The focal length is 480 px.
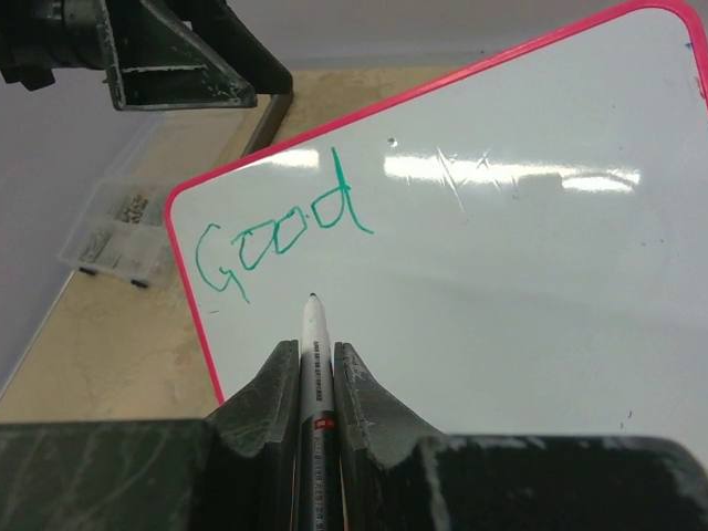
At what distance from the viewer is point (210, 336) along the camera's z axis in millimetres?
365

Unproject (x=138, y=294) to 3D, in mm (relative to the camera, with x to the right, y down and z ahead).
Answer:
(-273, 37, 591)

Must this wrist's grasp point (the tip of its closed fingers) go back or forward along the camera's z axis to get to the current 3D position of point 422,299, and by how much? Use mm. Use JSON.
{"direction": "forward", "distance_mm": 157}

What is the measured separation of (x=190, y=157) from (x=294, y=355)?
0.608 metres

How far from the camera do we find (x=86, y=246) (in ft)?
2.085

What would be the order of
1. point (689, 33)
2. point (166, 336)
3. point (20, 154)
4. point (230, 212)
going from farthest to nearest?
1. point (20, 154)
2. point (166, 336)
3. point (230, 212)
4. point (689, 33)

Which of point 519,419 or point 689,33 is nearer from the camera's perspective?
point 689,33

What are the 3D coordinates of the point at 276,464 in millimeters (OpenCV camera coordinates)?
(-12, 30, 72)

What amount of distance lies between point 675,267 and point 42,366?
698mm

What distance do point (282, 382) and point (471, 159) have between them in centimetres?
21.6

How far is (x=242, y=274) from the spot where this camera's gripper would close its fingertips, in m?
0.213

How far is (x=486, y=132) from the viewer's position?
0.279 m

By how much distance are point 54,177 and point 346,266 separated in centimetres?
58.2

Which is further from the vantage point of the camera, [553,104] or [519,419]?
[519,419]

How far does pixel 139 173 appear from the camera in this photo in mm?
685

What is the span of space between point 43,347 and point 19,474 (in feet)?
2.391

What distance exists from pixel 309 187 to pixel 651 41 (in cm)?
20.2

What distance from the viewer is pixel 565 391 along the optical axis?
284mm

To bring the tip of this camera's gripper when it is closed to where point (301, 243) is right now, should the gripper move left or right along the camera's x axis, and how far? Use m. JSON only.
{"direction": "left", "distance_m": 0.025}

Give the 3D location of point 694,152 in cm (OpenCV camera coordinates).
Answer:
(17.0, -5.7, 24.9)

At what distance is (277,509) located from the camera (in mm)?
75

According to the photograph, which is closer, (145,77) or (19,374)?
(145,77)

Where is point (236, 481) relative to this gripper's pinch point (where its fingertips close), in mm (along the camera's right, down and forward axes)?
(-1, -7, -102)

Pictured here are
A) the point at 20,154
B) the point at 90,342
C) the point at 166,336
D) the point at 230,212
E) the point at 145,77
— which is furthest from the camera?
the point at 20,154

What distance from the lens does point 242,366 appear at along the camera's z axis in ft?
1.167

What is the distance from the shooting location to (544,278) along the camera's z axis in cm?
28.0

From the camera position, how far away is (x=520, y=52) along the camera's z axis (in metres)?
0.267
